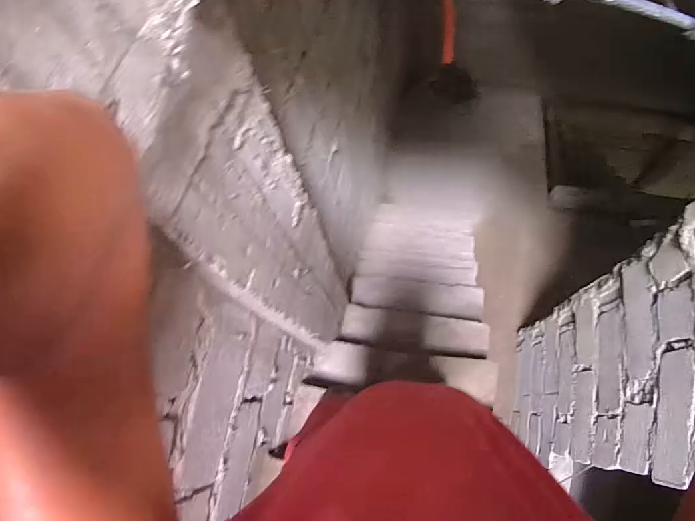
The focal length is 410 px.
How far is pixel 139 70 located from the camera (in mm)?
303

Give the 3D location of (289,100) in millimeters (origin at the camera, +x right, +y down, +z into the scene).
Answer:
(-134, -363, 875)

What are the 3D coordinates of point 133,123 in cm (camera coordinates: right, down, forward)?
(-19.7, -12.1, 32.1)

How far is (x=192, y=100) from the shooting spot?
0.43 metres

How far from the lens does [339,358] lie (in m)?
1.61

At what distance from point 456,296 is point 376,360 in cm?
54.5

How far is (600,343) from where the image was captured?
137.0 cm

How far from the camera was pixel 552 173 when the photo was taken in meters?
3.19

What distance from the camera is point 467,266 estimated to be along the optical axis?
226.0 cm

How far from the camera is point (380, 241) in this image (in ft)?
7.98

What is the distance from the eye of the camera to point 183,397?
641 mm

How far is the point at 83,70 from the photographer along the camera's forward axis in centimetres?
23.8

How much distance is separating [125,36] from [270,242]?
1.769 ft

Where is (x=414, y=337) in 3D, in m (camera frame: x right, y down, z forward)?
(0.294, 0.341, 1.757)

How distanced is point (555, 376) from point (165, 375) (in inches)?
72.09

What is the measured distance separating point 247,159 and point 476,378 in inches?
55.39
